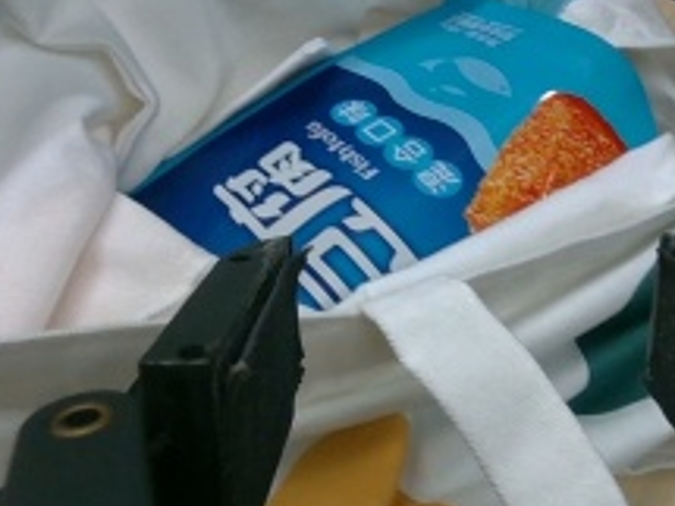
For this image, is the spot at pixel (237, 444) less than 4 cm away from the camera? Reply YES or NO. NO
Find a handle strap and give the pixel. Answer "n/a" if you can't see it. (497, 425)
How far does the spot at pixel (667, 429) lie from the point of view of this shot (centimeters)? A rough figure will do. 21 cm
